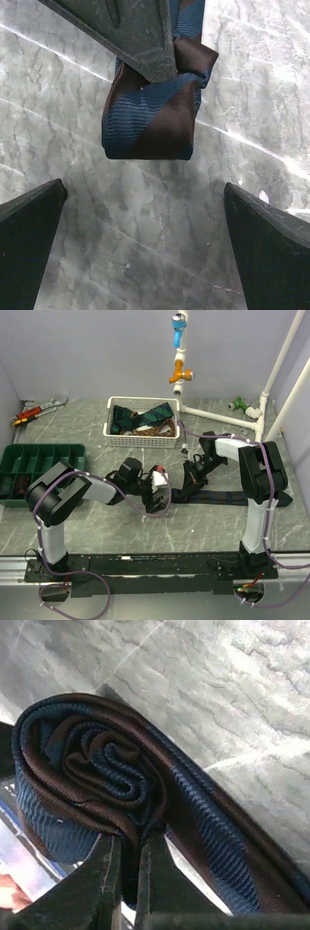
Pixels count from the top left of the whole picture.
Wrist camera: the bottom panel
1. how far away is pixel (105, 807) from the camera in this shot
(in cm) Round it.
Roughly 13 centimeters.
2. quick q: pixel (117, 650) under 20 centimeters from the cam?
Yes.
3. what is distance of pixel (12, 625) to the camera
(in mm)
Roughly 173 millimeters.
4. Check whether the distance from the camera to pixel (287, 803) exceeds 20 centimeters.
No.
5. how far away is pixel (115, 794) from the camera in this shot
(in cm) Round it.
Roughly 14 centimeters.
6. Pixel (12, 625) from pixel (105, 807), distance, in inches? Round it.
Roughly 3 inches.
